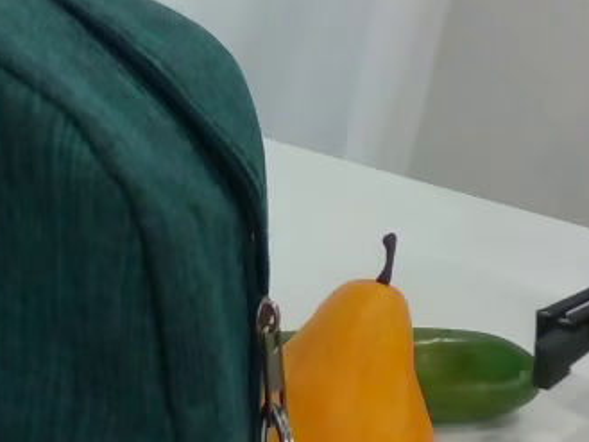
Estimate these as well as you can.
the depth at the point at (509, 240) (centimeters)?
86.2 centimeters

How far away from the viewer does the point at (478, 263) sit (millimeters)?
786 millimeters

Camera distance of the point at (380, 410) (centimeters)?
40.4 centimeters

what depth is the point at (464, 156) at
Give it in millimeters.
1680 millimeters

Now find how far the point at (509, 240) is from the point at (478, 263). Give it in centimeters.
8.5 centimeters

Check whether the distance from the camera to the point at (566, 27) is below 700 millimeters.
no

